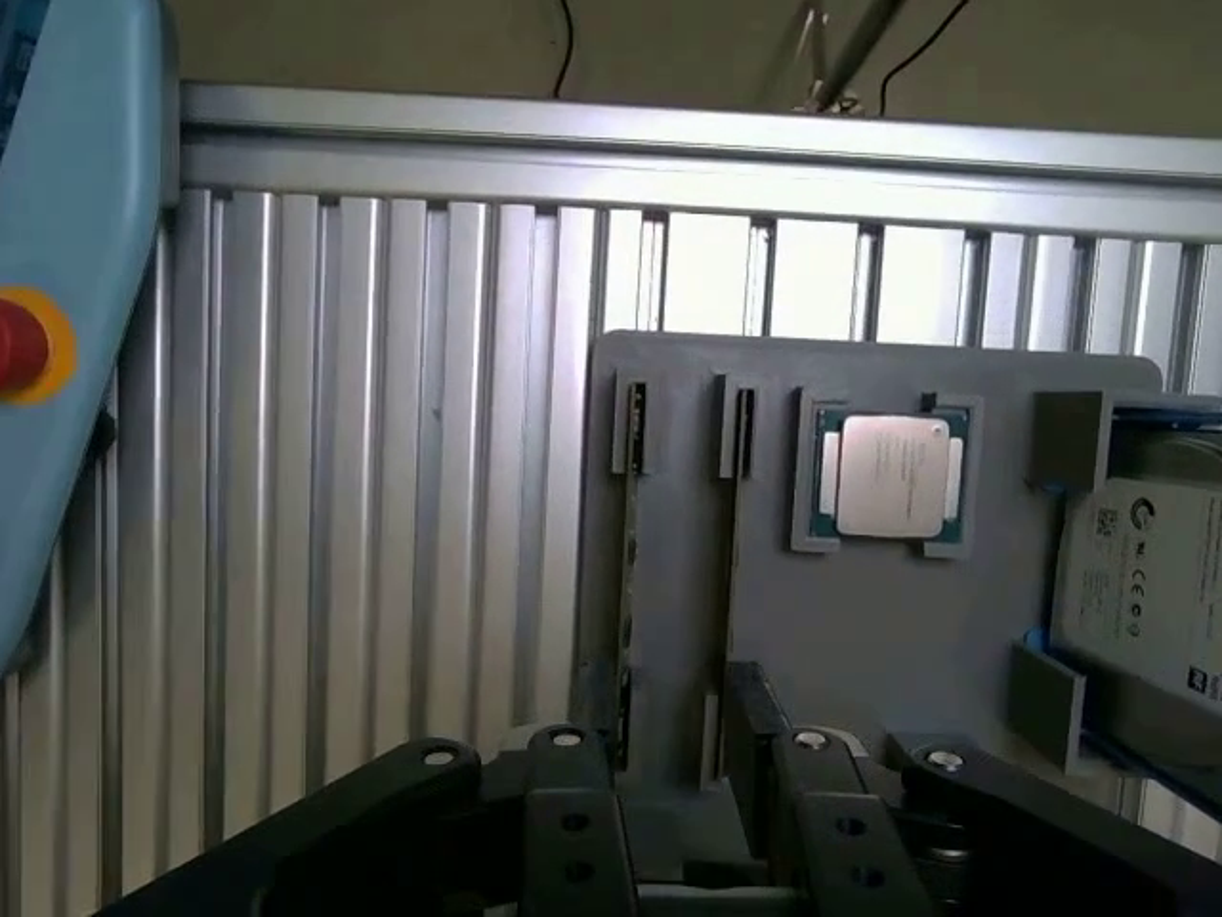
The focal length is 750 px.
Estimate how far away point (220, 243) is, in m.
0.277
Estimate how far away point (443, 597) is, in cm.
28.4
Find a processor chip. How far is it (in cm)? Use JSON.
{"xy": [892, 476], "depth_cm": 26.1}
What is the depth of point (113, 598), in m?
0.287
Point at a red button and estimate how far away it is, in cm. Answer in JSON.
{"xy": [27, 358], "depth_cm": 22.6}
